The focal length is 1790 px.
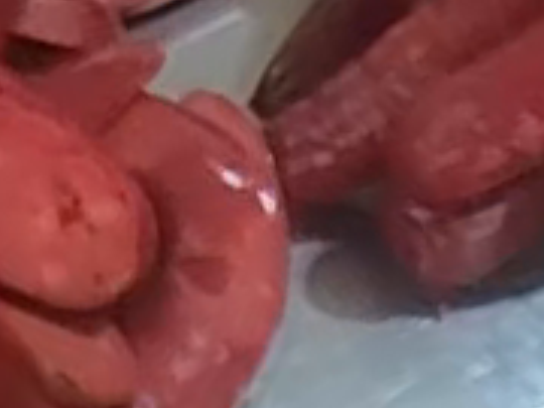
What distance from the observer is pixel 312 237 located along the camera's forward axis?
521mm

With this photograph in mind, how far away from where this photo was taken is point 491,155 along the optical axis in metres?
0.487

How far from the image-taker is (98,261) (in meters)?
0.455

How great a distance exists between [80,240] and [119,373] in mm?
35

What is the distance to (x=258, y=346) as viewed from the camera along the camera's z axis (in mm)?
485

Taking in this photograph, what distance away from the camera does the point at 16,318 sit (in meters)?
0.445

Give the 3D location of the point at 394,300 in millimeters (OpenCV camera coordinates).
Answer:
(35, 28, 516)

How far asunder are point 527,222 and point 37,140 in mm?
141

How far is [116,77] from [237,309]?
7.4 cm

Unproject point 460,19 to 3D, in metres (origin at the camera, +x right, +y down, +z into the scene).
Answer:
(0.054, -0.052, 0.513)

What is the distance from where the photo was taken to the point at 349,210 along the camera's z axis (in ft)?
1.723

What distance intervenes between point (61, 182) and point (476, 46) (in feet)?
0.420

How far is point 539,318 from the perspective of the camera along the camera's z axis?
1.682 feet

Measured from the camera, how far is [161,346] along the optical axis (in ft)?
1.549

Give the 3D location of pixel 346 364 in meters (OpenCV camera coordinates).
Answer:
(0.020, 0.044, 0.500)

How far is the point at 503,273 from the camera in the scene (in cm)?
51.4

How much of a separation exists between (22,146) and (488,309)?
0.144 metres
